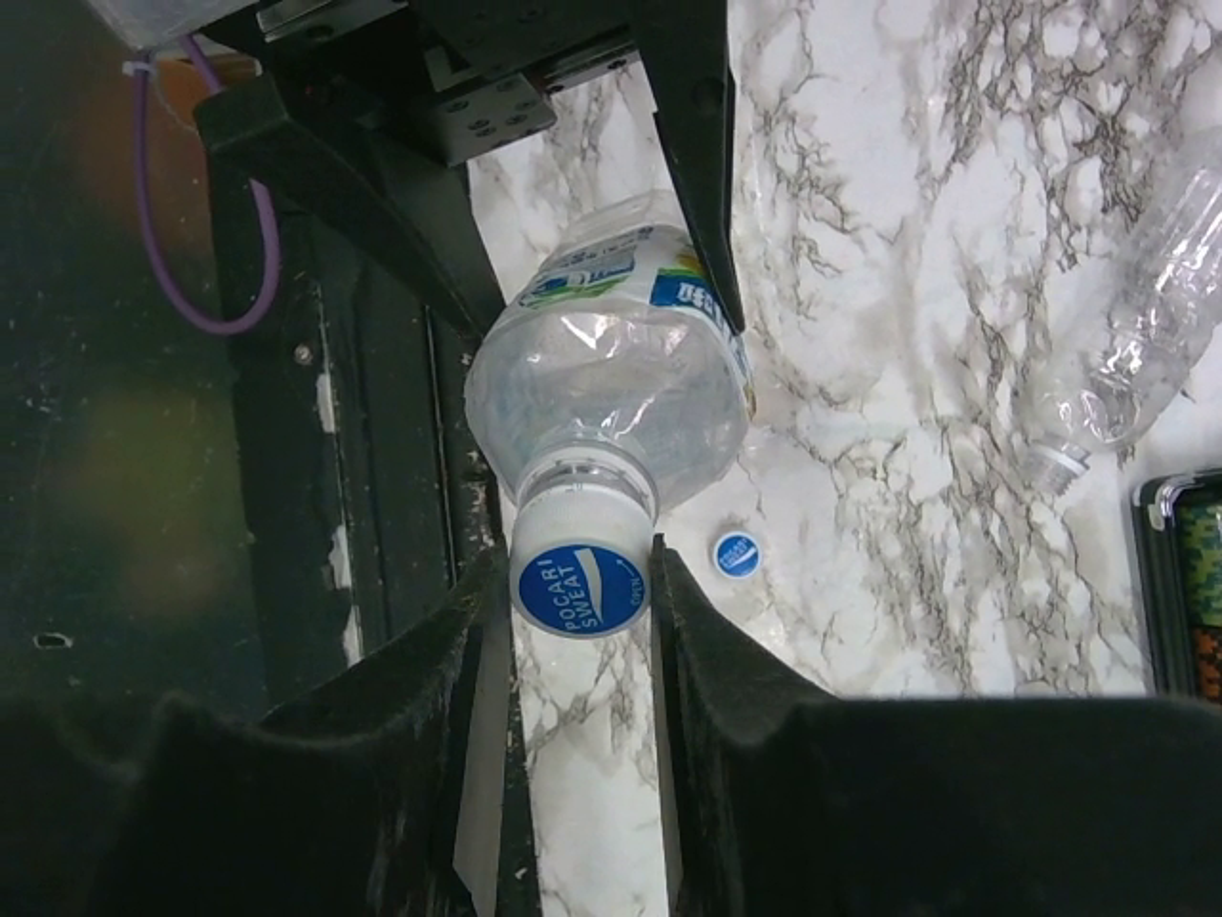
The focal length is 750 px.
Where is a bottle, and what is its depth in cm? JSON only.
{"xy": [608, 383], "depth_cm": 17.7}
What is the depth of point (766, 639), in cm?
46.0
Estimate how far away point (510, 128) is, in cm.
22.4
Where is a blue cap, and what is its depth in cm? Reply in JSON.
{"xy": [736, 553], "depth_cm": 44.3}
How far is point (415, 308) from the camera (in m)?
0.46
